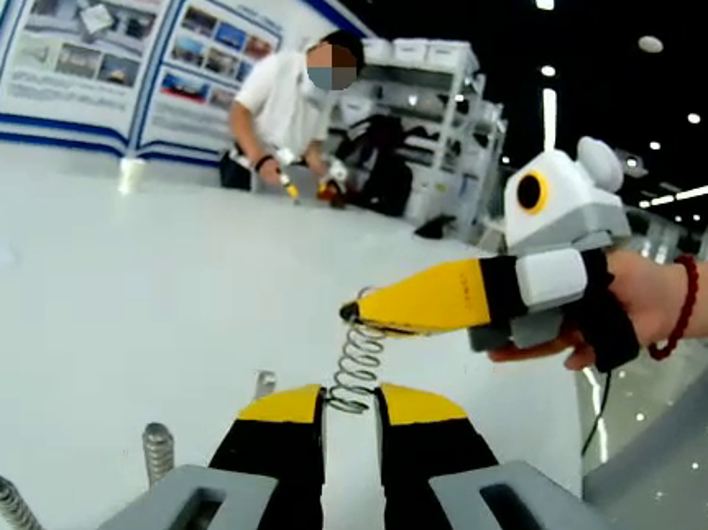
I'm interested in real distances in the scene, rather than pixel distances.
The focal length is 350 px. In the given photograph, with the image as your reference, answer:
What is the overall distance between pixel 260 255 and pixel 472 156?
3128mm

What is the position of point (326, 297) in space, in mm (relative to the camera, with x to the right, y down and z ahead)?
(-41, 49, 513)

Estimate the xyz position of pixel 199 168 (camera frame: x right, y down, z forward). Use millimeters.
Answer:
(-1143, -694, 2321)

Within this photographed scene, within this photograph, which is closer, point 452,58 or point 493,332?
point 493,332

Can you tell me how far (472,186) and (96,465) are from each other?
3.75 m

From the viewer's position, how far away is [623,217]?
0.536 ft

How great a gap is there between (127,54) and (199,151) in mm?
919

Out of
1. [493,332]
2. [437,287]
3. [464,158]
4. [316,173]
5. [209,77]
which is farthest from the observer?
[464,158]

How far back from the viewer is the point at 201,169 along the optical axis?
2.33 meters

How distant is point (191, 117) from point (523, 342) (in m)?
2.50

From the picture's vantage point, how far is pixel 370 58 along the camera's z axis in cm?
231.3

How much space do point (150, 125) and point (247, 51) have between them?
94.8 cm

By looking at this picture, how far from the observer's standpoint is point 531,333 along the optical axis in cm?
14.5

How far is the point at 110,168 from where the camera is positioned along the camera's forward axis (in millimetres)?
1740

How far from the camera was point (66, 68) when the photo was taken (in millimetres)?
1196

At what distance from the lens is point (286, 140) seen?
4.839 ft

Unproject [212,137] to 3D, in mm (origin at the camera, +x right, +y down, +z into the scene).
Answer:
(-1046, -926, 2293)

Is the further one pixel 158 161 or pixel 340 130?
pixel 340 130

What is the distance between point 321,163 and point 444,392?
57.34 inches

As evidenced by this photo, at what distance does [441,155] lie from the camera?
2040mm

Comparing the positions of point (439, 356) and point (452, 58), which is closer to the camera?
point (439, 356)

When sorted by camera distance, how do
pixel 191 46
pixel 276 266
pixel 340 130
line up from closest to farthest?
pixel 276 266
pixel 191 46
pixel 340 130

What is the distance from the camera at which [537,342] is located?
146mm
